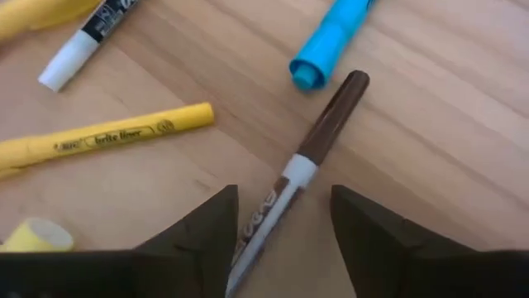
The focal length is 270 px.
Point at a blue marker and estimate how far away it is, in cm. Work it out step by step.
Pixel: (332, 37)
Opposite edges: (314, 31), (344, 49)
Apparent size = √((344 - 314)² + (49 - 31)²) = 35 px
Actual size ≈ 1.5 cm
Depth = focal length × actual size / apparent size = 270 × 1.5 / 35 = 11.6 cm
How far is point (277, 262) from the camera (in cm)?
10.5
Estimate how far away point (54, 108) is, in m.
0.12
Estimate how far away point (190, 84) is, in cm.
12.6
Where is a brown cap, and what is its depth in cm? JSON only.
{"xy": [335, 117], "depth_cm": 11.1}
